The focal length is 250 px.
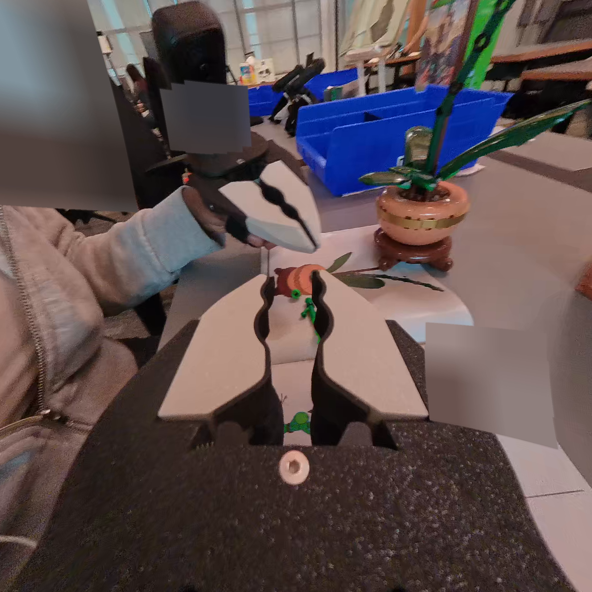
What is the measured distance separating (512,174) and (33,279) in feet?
2.091

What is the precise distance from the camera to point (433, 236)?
22.9 cm

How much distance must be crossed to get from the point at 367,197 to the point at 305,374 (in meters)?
0.331

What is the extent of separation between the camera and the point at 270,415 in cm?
16.8

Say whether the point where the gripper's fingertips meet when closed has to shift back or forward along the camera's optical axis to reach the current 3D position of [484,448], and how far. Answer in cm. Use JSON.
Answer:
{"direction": "back", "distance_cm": 8.7}

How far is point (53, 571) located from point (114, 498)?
0.010 metres

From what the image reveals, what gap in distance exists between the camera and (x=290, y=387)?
185mm

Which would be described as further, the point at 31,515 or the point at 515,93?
the point at 515,93

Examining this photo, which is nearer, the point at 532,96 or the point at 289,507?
the point at 289,507

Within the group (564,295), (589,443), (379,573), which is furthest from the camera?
(564,295)

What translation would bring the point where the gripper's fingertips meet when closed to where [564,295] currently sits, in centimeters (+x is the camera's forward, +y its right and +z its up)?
(7.5, 23.7, -1.0)

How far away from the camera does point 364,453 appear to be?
0.051m

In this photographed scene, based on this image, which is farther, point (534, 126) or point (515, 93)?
point (515, 93)

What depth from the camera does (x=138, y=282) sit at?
1.039ft

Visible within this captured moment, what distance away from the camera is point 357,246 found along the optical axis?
12.28 inches

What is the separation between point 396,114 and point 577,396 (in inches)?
22.91

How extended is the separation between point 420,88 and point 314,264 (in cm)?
85.3

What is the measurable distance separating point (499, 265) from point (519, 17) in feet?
20.746

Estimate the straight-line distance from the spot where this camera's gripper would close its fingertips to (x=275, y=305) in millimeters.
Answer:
112

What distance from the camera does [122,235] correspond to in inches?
11.76

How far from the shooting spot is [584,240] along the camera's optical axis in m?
0.269

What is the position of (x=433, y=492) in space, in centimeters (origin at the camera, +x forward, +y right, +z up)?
(4.6, 2.6, -3.6)

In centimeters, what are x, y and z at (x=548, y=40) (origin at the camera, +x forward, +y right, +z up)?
(206.9, 210.5, 212.5)

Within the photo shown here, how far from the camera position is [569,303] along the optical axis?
0.693 ft

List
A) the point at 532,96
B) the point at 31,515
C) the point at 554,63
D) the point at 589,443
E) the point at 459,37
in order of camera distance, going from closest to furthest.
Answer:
the point at 589,443, the point at 31,515, the point at 459,37, the point at 554,63, the point at 532,96

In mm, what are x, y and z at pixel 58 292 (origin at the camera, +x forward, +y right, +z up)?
(222, -212, 3)

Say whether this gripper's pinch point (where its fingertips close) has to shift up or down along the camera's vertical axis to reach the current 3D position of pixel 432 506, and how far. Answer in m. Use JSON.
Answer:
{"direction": "down", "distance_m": 0.048}
